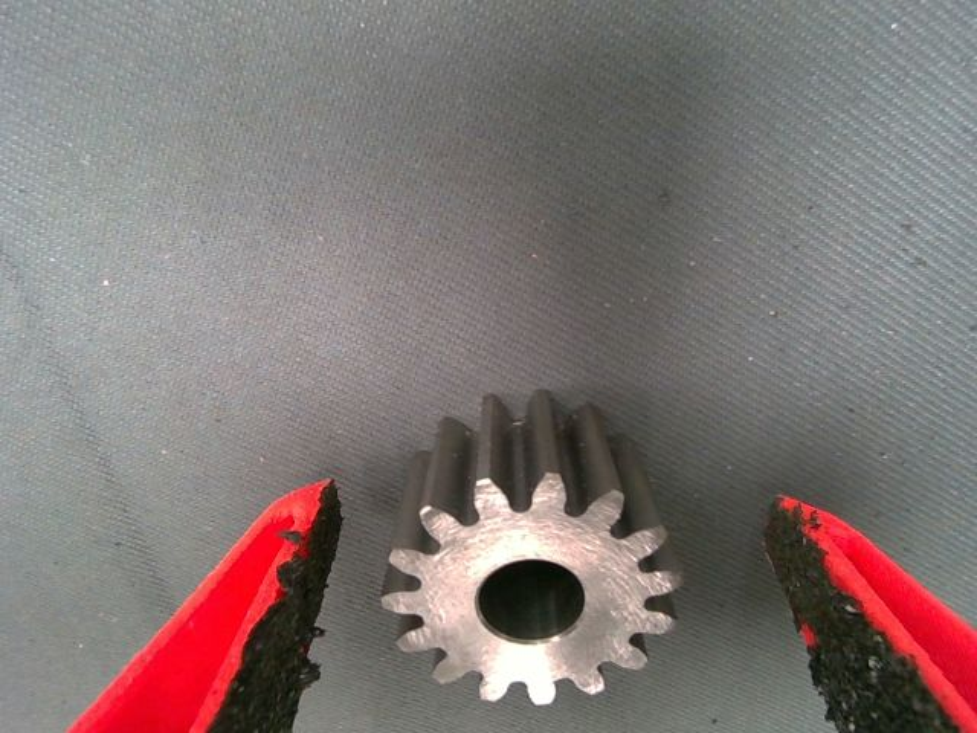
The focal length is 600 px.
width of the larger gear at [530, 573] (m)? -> 0.039
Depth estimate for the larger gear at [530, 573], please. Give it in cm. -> 9.3
